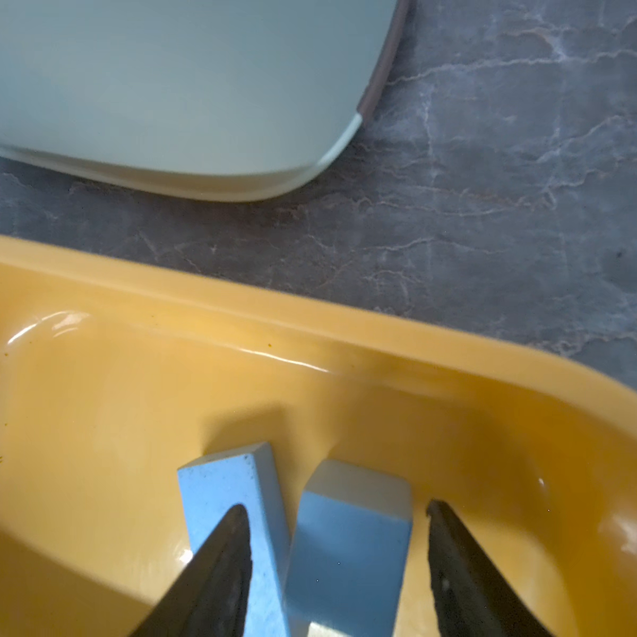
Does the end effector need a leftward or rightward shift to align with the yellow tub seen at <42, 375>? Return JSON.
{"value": "left"}
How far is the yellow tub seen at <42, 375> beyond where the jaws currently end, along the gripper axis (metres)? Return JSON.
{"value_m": 0.058}
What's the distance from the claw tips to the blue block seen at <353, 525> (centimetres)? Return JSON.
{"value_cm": 0.5}
